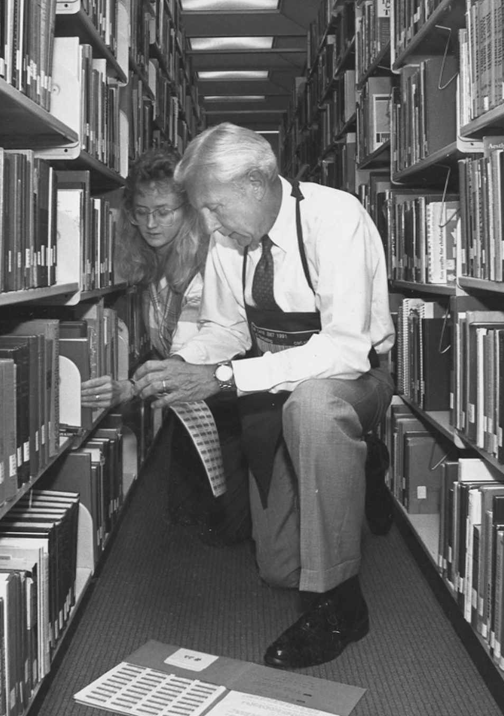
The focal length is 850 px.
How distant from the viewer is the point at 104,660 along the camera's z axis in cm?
174

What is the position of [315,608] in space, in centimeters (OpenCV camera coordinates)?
(13, 52, 178)

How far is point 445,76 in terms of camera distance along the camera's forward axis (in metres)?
2.32

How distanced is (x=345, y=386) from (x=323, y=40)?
12.6 ft

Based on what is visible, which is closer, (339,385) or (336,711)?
(336,711)

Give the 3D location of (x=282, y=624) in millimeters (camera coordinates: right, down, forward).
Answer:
(69, 597, 1931)

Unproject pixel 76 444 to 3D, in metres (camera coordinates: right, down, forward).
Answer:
(-0.41, 0.20, 2.00)

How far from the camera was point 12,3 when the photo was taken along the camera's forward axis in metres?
1.41

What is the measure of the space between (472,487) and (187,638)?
2.26 feet

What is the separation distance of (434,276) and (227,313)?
59 cm

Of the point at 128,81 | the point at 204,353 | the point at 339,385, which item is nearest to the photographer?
the point at 339,385

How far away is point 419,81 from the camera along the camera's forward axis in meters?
2.44

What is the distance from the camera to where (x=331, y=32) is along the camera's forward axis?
16.1 feet

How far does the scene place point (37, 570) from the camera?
1482 millimetres

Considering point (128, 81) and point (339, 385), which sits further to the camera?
point (128, 81)

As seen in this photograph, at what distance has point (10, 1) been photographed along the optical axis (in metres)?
1.39

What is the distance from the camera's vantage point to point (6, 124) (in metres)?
1.74

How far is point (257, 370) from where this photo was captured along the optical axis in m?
1.88

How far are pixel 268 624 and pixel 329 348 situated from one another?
0.64m

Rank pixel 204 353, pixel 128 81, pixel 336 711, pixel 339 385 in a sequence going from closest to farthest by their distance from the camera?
pixel 336 711, pixel 339 385, pixel 204 353, pixel 128 81

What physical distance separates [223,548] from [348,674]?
2.58 ft

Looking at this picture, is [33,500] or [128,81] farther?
[128,81]

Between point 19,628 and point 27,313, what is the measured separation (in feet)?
3.24
